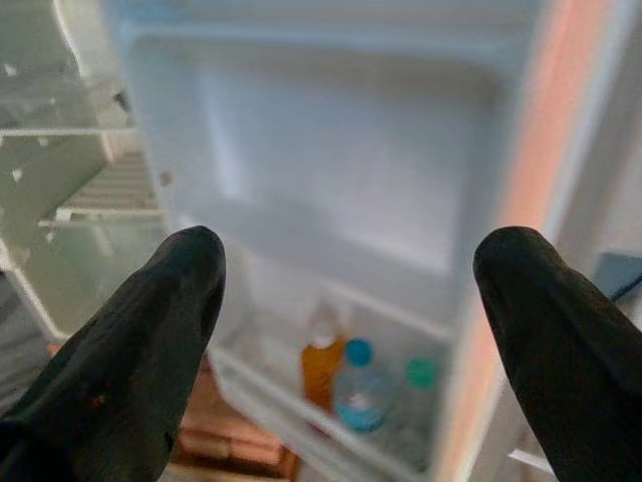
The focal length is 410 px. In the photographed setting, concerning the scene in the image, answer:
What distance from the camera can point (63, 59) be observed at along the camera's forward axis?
2.564ft

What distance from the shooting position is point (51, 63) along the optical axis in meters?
0.75

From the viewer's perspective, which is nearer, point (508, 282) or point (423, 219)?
point (508, 282)

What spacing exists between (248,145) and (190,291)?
36.1 centimetres

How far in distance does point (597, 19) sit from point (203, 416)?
2.558 ft

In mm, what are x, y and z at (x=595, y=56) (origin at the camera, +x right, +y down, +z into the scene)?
(107, -71, 159)

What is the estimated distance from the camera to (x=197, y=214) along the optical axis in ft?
1.46

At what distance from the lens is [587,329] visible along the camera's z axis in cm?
6.5

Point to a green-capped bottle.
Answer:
[420, 397]

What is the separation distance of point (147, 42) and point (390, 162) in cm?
22.2

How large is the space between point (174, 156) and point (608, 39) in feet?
1.17

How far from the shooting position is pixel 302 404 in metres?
0.52

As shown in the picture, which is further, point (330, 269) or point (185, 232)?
point (330, 269)

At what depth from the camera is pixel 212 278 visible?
0.299 feet

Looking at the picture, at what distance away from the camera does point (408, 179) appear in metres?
0.33

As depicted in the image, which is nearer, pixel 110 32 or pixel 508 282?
pixel 508 282

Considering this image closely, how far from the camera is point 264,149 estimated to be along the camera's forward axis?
1.342 ft

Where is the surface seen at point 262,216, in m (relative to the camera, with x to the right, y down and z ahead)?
(-0.064, -0.023, 0.442)
